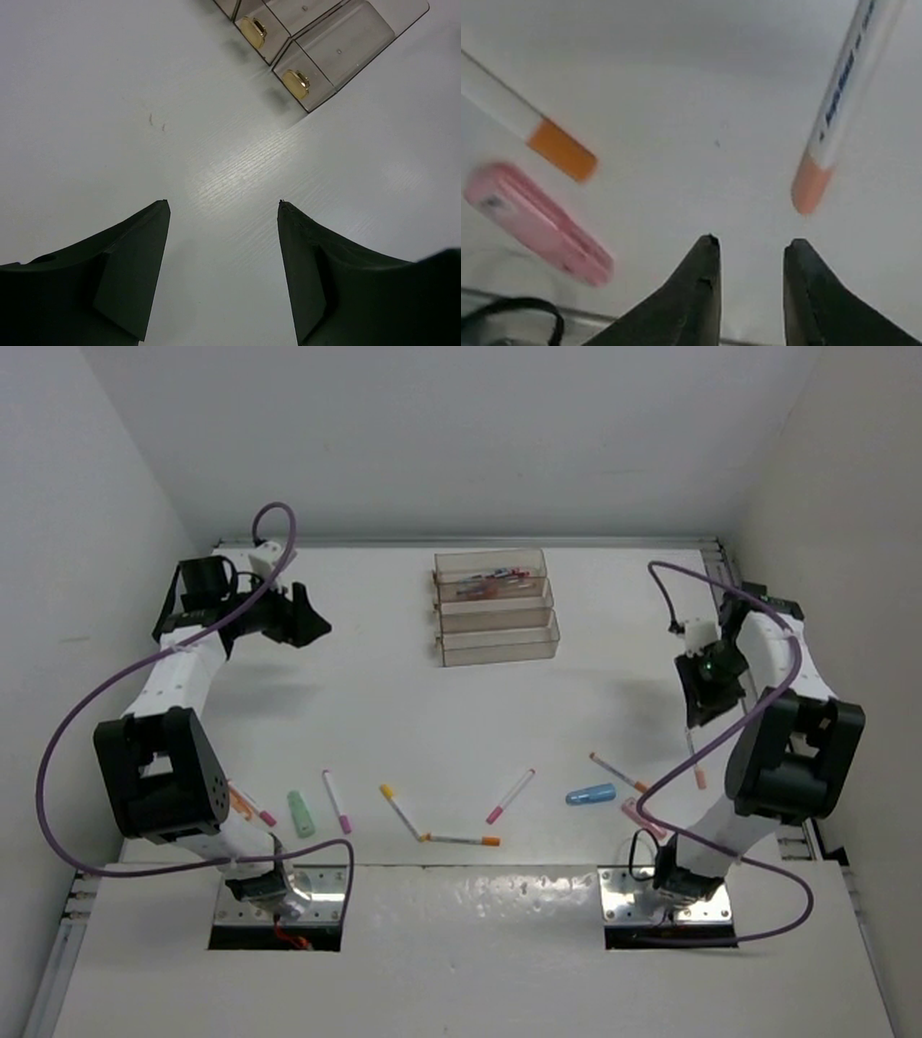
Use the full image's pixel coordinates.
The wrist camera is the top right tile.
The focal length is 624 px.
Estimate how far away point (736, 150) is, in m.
0.259
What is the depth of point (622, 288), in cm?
33.4
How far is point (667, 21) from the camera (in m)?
0.218
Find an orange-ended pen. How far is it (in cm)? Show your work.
Position in the image: (853, 71)
Edge pixels: (835, 63), (871, 78)
Apparent size = sqrt((871 - 835)^2 + (78 - 63)^2) = 39 px
Physical size ≈ 1.5 cm
Distance from the camera = focal length * physical size / apparent size = 624 * 1.5 / 39 = 24.0 cm
